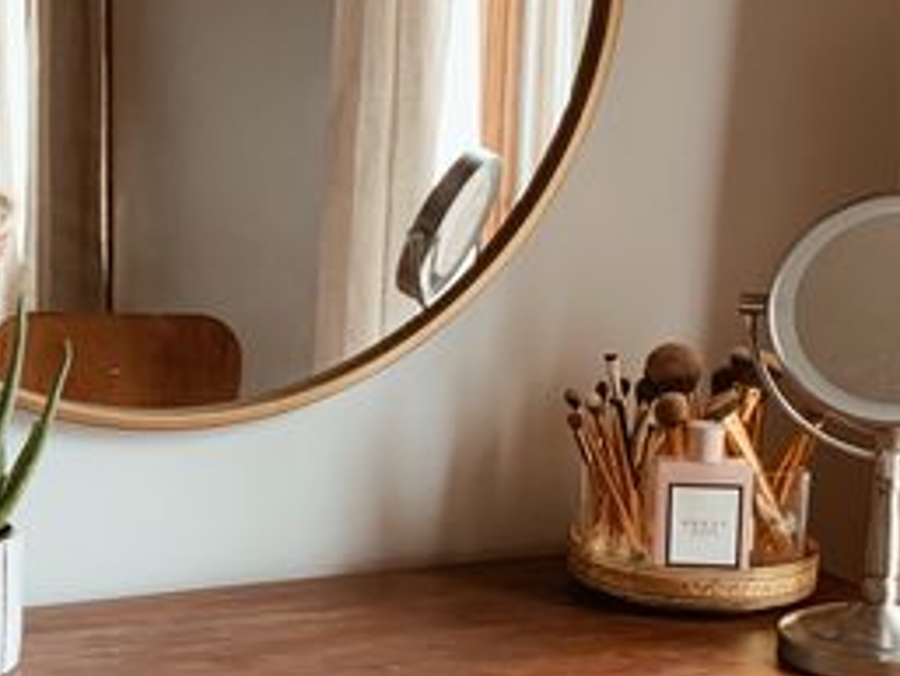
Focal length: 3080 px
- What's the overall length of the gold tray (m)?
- 0.16 m
